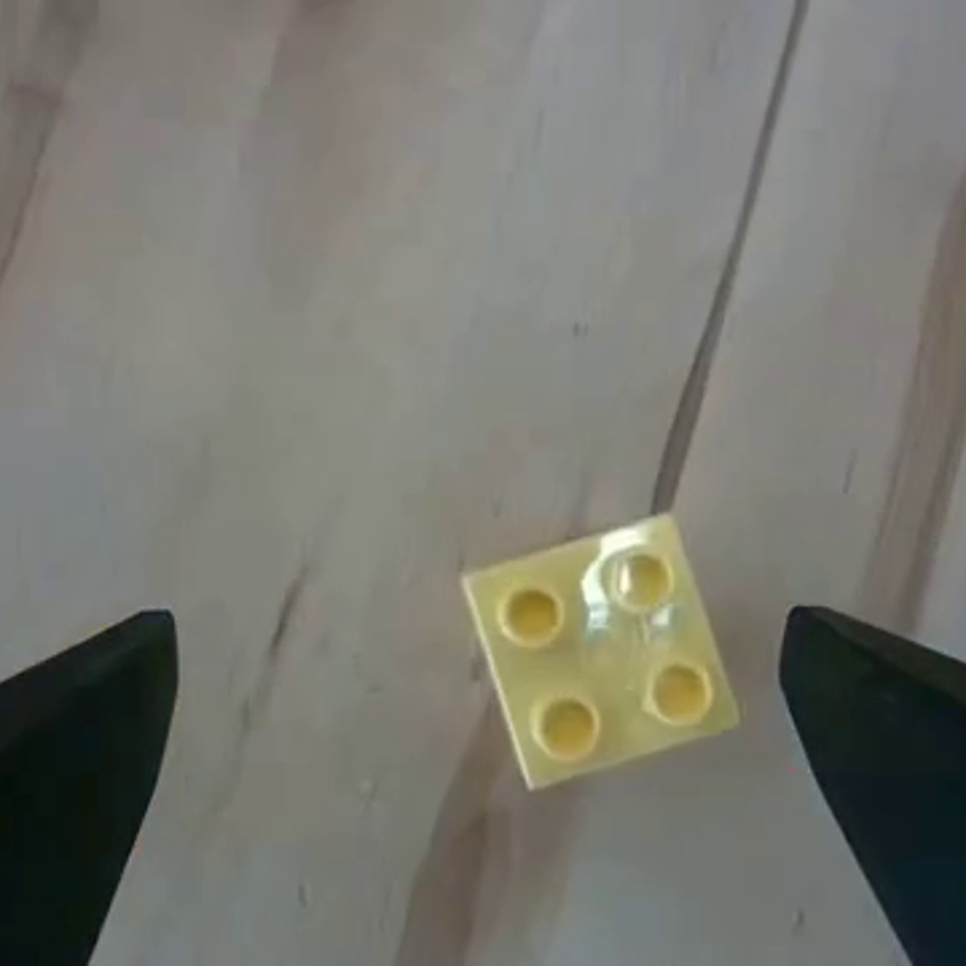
> How wide is the yellow brick at [588, 607] where the fingers would close on it in metres?
0.031 m.
> Give me the depth of the yellow brick at [588, 607]. Report lengths in metres.
0.124 m.
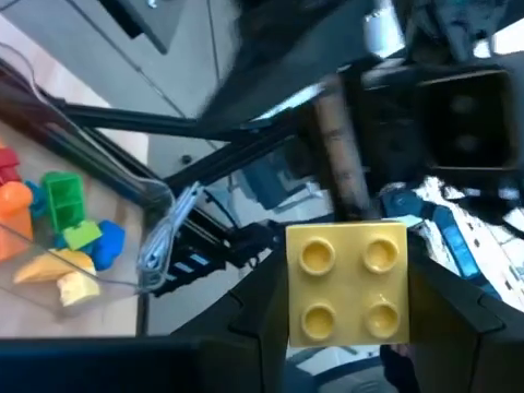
> Give me the depth of the green brick at [61, 183]. Report lengths in metres.
0.395 m.
